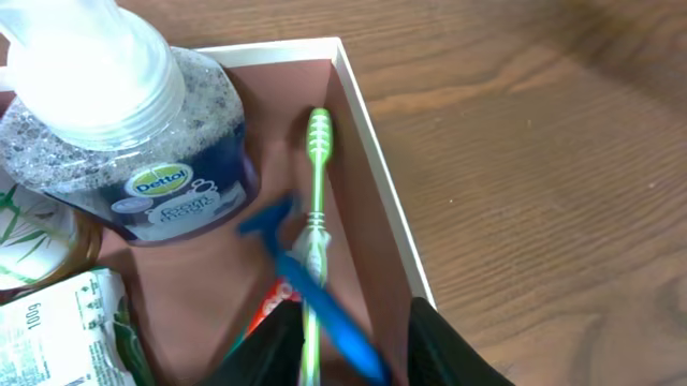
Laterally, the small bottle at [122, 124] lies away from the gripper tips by 65 mm left.
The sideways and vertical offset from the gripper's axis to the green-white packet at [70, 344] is 119 mm left and 52 mm down.
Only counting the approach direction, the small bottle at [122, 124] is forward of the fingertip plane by 29 mm.
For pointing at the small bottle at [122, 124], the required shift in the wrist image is up.
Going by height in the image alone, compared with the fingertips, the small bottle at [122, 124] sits higher.
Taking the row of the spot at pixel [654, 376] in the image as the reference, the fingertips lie above it.
